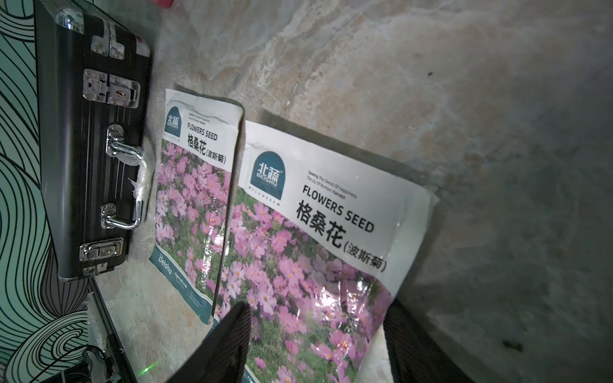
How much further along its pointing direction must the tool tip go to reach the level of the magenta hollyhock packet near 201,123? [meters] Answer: 0.108 metres
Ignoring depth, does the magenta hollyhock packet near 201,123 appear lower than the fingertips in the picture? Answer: no
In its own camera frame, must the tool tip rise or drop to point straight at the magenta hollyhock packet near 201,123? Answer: up
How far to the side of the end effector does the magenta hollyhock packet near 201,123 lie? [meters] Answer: 0.088 metres left
